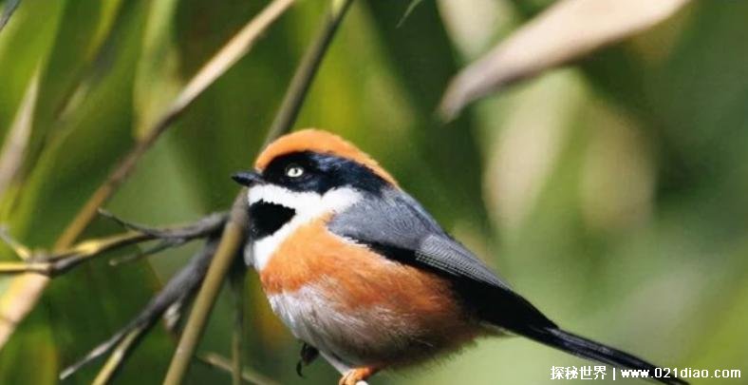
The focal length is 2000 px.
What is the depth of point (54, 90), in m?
0.431
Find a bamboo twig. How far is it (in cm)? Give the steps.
Position in the image: (149, 315)
Edges: (60, 377), (215, 246)
Size in pixels = √((215 - 60)² + (377 - 246)²) = 203 px
Actual size ≈ 4.0 cm
Distance = focal length · actual size / size in pixels = 2000 · 4.0 / 203 = 39.4 cm
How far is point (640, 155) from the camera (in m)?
0.508
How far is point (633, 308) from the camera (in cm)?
51.1
